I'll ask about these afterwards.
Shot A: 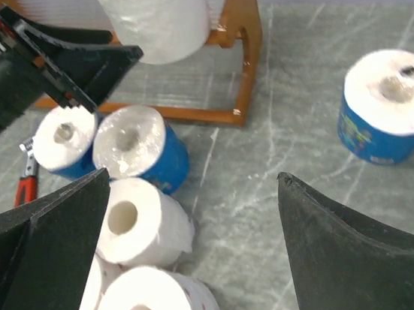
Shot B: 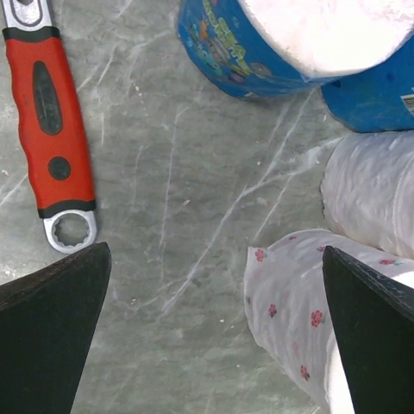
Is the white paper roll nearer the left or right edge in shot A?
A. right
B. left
A. right

